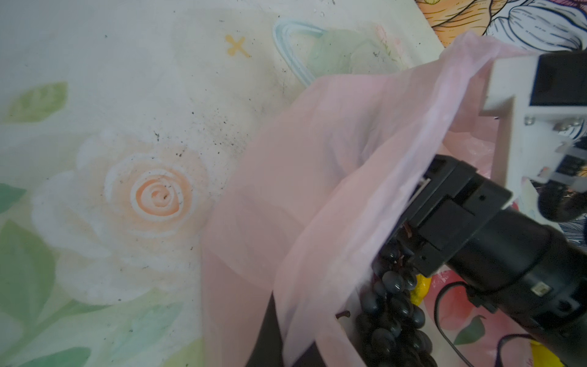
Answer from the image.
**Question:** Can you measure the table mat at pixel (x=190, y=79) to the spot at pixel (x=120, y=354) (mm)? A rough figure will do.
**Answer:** 171

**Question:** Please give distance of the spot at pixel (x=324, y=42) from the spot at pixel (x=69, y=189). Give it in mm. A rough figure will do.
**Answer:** 253

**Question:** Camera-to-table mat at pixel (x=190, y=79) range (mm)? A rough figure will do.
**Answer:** 159

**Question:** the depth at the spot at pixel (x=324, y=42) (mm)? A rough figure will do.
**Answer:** 235

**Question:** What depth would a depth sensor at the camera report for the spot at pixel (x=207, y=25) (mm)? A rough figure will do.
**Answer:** 172

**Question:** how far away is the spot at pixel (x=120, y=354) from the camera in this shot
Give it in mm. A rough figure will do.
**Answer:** 117

